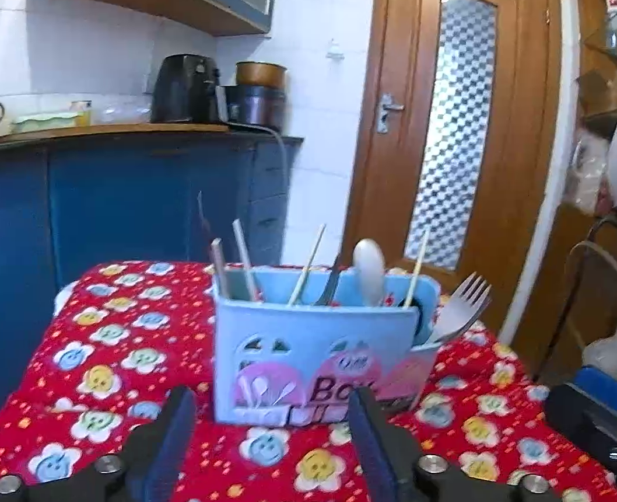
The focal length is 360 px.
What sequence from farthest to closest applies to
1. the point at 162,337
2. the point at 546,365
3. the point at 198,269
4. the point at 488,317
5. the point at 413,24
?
the point at 488,317 > the point at 413,24 > the point at 546,365 > the point at 198,269 > the point at 162,337

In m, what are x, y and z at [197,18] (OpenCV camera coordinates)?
(-0.451, -1.047, 1.303)

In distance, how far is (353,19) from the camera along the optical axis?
4.649ft

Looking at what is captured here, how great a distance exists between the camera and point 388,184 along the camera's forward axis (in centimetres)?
157.5

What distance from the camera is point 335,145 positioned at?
1614 mm

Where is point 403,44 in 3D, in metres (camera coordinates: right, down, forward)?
(0.435, -0.928, 1.384)

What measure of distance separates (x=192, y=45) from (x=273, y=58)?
39.3cm

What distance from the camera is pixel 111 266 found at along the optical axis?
0.49m

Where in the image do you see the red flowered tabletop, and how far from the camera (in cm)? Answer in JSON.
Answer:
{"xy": [259, 491], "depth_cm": 19.7}

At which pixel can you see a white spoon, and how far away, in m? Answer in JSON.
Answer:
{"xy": [369, 263], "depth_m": 0.300}

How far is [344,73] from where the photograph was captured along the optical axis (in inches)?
59.26

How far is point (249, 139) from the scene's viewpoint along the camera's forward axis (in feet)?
4.09

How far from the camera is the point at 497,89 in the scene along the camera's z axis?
1.30m

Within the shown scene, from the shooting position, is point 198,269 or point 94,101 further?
point 94,101

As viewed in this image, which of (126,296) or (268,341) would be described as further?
(126,296)

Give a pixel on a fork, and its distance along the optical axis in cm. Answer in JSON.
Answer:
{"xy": [461, 303], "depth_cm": 28.2}

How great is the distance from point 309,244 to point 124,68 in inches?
46.19

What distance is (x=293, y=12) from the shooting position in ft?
4.88

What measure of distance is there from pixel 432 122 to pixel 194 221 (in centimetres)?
108.0

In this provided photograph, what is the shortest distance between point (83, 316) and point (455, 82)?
158.6 cm

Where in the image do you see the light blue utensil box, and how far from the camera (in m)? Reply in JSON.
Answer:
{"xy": [312, 350], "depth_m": 0.243}
